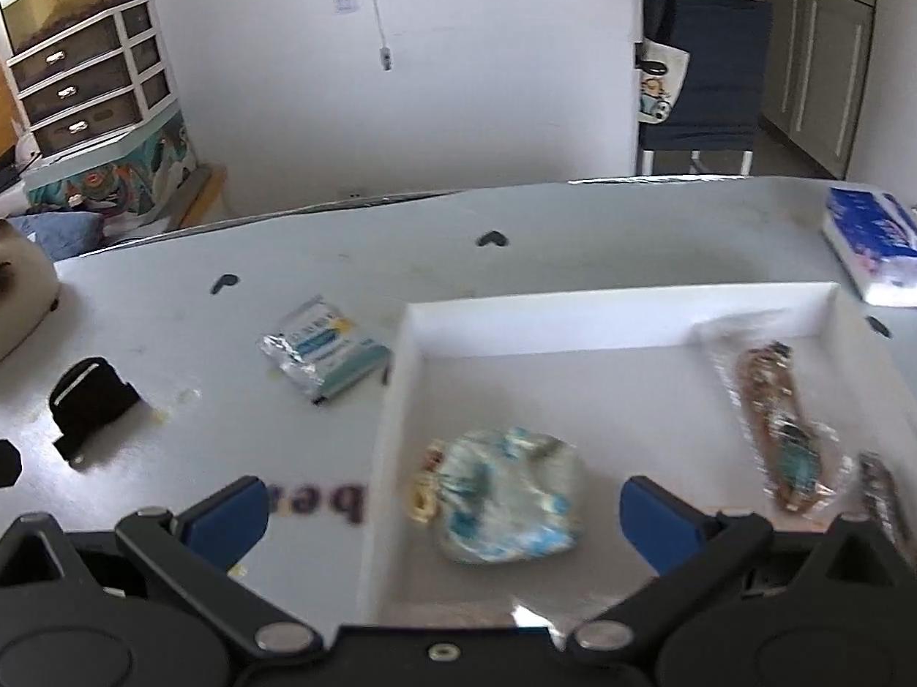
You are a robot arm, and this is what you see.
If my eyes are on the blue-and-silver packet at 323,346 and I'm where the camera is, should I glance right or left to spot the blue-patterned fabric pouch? right
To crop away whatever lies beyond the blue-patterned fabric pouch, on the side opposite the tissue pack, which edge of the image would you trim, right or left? left
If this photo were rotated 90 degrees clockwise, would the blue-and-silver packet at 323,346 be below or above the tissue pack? above
